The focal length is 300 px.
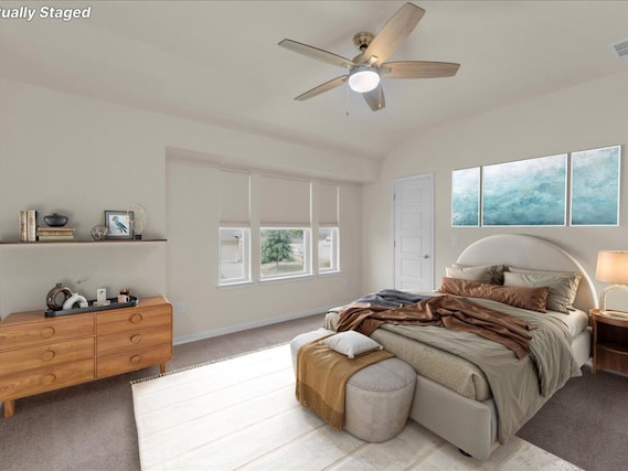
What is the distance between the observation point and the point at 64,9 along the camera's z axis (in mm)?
2249

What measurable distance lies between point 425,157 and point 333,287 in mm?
2687

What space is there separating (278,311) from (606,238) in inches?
162

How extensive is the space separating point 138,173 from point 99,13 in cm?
145

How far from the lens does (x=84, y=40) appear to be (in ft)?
8.14

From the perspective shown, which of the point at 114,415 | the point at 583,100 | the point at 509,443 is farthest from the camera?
the point at 583,100

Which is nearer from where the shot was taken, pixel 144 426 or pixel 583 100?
pixel 144 426

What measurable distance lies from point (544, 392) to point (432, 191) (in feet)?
10.3

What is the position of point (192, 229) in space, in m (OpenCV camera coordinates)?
(-1.57, -0.07, 3.89)

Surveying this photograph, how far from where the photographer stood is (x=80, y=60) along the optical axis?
2.61 meters

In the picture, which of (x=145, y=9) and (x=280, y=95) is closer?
(x=145, y=9)

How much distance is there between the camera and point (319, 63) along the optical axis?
296cm

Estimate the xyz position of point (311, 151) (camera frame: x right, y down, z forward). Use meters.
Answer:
(-0.03, -1.31, 4.68)

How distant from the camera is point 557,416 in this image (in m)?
2.30

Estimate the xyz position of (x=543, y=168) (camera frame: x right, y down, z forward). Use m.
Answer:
(2.77, -0.81, 3.60)

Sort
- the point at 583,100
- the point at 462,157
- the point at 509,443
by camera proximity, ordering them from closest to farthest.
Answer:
the point at 509,443 → the point at 583,100 → the point at 462,157

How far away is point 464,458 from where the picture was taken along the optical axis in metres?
1.85

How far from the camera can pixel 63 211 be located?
291 centimetres

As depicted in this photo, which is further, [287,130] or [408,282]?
[408,282]

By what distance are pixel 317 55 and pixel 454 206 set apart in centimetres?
321

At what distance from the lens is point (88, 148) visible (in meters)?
3.02

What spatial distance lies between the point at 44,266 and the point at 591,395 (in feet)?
16.6

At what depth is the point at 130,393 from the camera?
2681 millimetres
